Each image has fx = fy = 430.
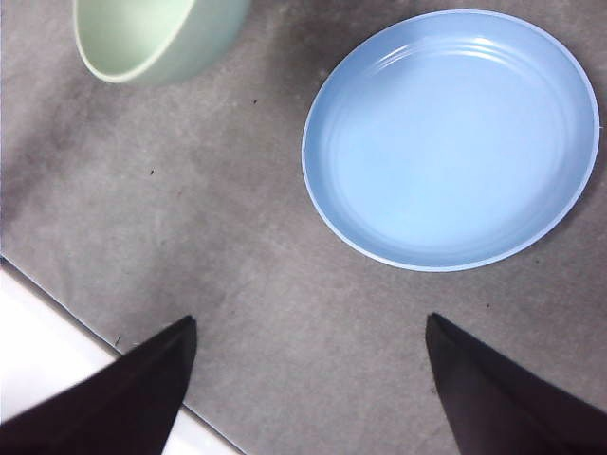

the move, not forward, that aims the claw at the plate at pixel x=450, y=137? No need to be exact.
Before approaching the plate at pixel x=450, y=137, the arm must first move 4 in right and 1 in up.
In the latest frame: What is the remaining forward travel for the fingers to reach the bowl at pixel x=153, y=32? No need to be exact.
The forward offset of the bowl at pixel x=153, y=32 from the gripper's fingertips along the gripper's pointing direction is 9 in.
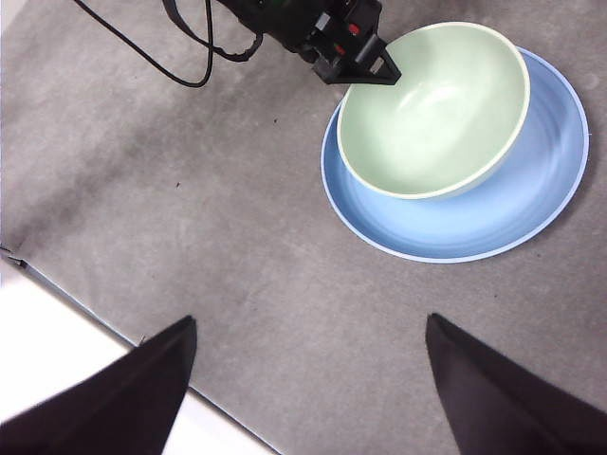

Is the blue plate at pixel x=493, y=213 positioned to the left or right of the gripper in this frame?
For alignment with the blue plate at pixel x=493, y=213, the direction of travel is right.
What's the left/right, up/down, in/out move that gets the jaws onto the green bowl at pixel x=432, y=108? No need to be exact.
I can touch the green bowl at pixel x=432, y=108 with my fingertips by moving 4 in right, 1 in up and 11 in forward.
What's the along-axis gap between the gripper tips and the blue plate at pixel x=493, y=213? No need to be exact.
The along-axis distance from the fingertips to the blue plate at pixel x=493, y=213 works out to 8 in.
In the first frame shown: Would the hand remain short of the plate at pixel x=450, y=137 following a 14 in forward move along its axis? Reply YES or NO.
NO
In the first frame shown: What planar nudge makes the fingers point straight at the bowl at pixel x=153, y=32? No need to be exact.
The end effector points straight at the bowl at pixel x=153, y=32 after shifting 4 in left and 4 in up.
